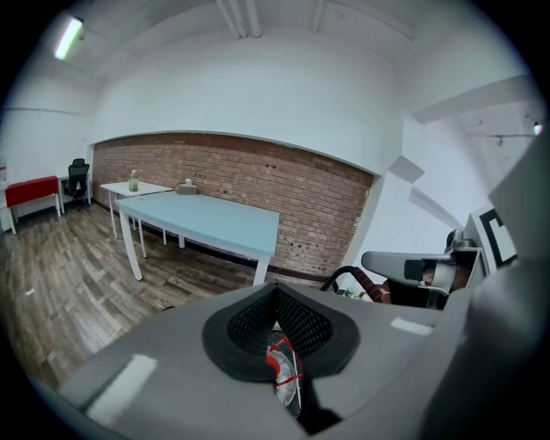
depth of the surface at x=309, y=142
100.1 cm
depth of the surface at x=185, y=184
108.7 cm
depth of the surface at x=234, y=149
117.1 cm
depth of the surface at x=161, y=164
123.1 cm
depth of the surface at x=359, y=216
126.9 cm
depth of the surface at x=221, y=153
118.4 cm
